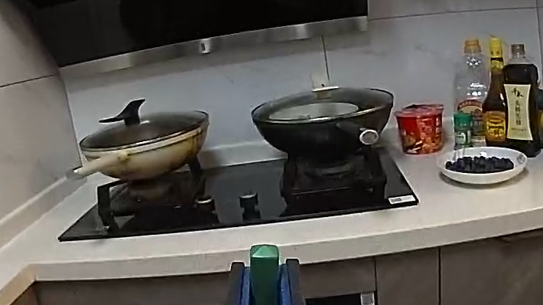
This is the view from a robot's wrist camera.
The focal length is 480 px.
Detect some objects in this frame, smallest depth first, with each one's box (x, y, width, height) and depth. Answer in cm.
- black wok: [252, 86, 142, 75]; 94.0 cm
- dark sauce bottle: [502, 44, 39, 113]; 99.8 cm
- stainless steel pot: [71, 99, 138, 82]; 100.9 cm
- dark sauce bottle: [483, 36, 25, 111]; 110.6 cm
- black gas stove: [59, 147, 359, 94]; 112.2 cm

